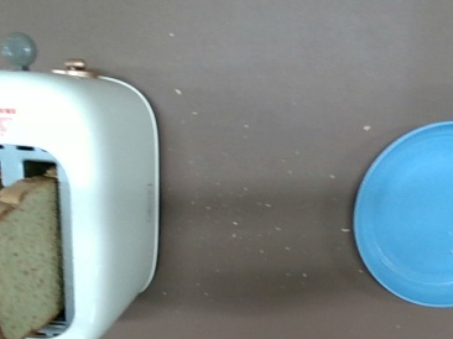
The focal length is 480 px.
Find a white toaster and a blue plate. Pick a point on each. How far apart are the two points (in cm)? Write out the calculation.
White toaster: pixel (17, 123), depth ≈ 33.4 cm
Blue plate: pixel (449, 205), depth ≈ 51.4 cm
Offset in the image plane ≈ 36.5 cm
Depth offset = 51.4 - 33.4 = 18.0 cm
Distance = √(offset in the image plane² + depth offset²) = √(36.5² + 18.0²) = 40.7 cm
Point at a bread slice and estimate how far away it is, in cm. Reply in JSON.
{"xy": [11, 261], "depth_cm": 31.2}
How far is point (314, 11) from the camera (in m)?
0.47
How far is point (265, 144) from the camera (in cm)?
50.1
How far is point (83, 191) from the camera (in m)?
0.35
